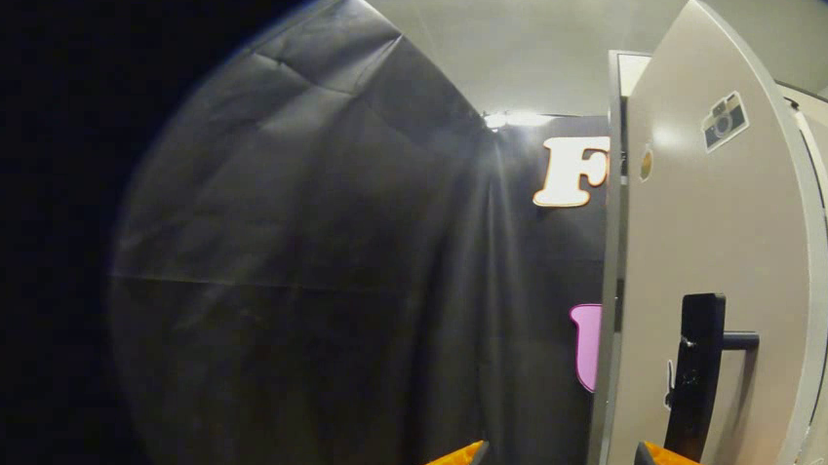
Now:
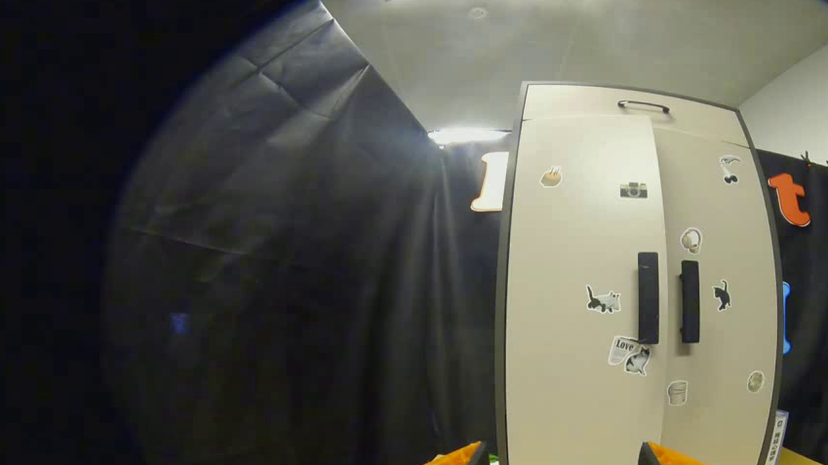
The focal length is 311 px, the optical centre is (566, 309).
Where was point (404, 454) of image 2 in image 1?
hidden
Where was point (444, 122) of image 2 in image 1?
[497, 101]
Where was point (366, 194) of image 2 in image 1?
[420, 183]
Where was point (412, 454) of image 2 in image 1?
hidden
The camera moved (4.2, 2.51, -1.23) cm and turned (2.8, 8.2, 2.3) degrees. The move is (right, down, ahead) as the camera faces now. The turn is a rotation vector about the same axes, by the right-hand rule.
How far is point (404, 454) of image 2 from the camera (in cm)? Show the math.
In image 1: hidden, so can't triangulate
Estimated depth ~ 69.3 cm
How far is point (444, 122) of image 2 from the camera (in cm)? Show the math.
In image 1: (497, 101)
Lens distortion: too large to triangulate
Estimated depth ~ 87.8 cm
